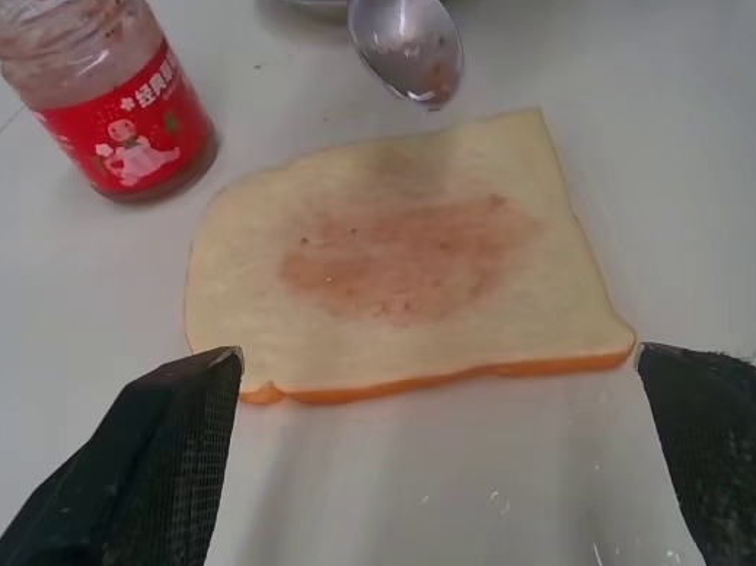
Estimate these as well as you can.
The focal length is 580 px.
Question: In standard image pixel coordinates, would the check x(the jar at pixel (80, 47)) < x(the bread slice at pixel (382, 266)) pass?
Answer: yes

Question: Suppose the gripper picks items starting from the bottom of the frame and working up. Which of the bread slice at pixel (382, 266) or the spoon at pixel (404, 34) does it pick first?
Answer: the bread slice

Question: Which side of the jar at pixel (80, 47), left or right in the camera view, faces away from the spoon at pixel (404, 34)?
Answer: left

